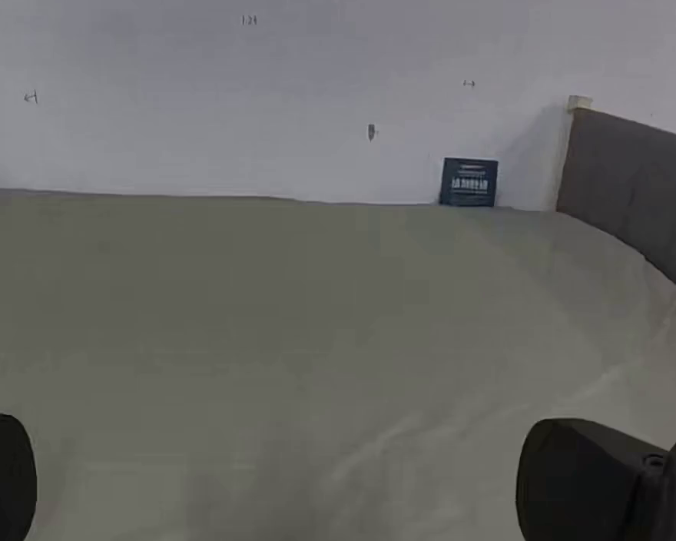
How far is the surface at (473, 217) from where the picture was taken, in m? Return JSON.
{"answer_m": 1.124}
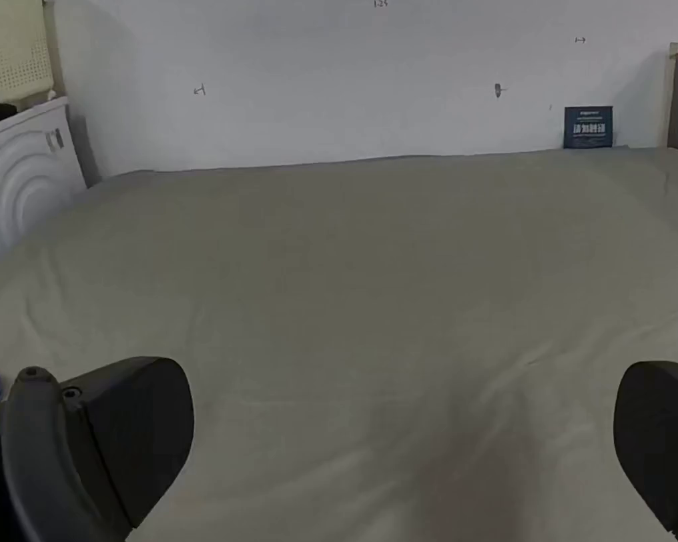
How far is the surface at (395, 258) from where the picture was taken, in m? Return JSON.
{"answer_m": 0.646}
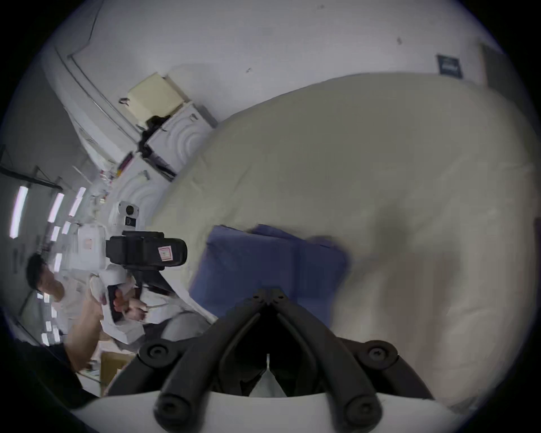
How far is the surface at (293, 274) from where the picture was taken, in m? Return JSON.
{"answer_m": 0.214}
